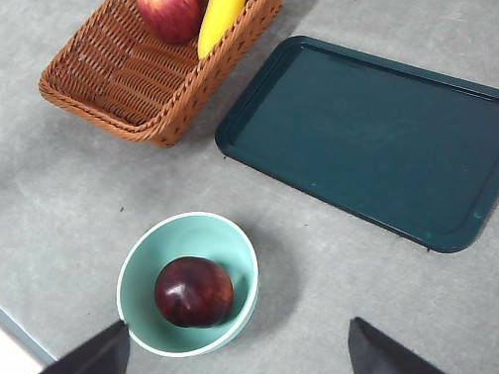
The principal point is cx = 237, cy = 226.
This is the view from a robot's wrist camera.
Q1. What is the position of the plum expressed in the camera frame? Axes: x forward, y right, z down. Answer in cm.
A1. 34.5, -3.3, 5.1

